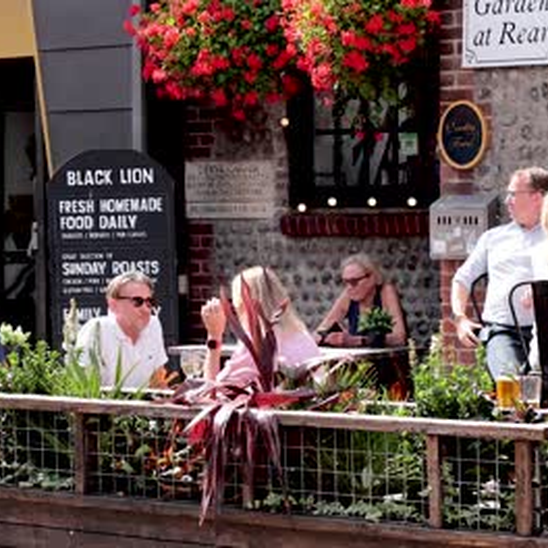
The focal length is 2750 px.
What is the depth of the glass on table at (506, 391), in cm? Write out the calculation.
Opposite edges: (507, 376), (507, 410)
Actual span ≈ 9.7 cm
Span in pixels = 410 - 376 = 34 px
Depth = focal length · actual span / span in pixels = 2750 · 9.7 / 34 = 784.6 cm
